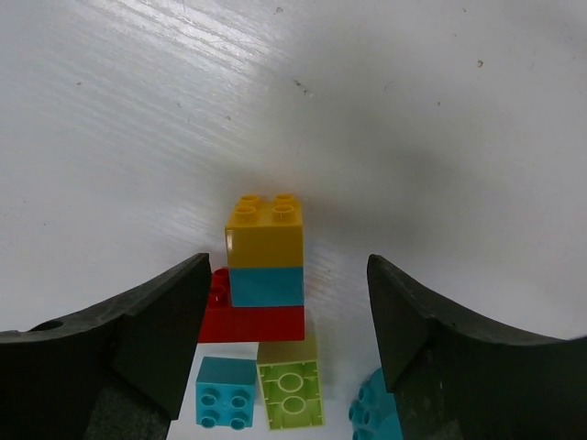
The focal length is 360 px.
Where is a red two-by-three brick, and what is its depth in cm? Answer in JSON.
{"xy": [227, 323], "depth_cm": 15.9}
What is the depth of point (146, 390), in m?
0.089
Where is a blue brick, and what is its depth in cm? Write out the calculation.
Position in the image: (225, 382)
Endpoints: (196, 391), (254, 395)
Size in the image = √((254 - 196)² + (395 - 391)²) = 58 px
Actual size ≈ 3.1 cm
Depth = focal length × actual size / size in the image = 360 × 3.1 / 58 = 19.2 cm
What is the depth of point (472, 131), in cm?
16.2
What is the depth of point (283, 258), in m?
0.148
